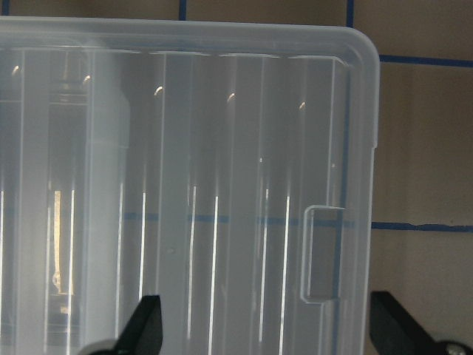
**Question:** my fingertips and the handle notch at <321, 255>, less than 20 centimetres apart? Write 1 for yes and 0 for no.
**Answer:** 0

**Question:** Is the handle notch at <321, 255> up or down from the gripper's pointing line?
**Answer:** down

